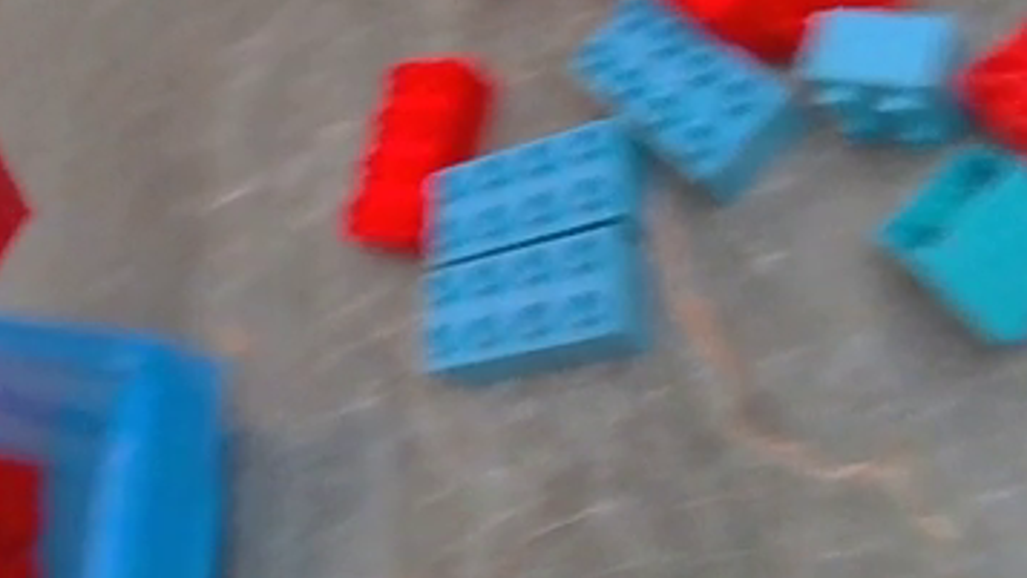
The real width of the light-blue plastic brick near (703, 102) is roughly 3.3 centimetres.
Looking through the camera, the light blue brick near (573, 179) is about 32.4 centimetres away.
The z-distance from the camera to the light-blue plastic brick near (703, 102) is 30.8 centimetres.
